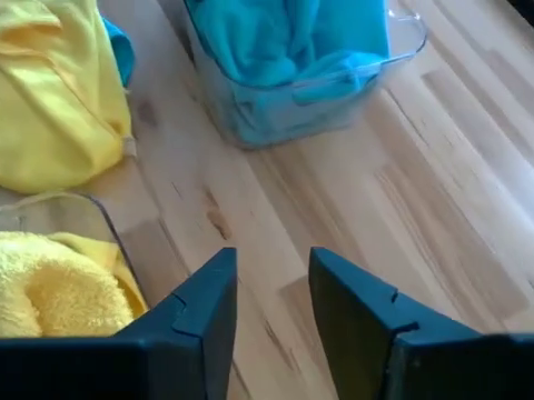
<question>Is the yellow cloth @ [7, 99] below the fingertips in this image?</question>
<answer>no</answer>
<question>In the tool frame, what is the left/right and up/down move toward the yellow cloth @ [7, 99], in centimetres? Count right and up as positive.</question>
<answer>(-20.7, 3.0)</answer>
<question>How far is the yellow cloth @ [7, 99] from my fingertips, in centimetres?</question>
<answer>29.8</answer>
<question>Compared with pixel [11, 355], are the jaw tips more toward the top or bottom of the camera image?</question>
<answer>top</answer>
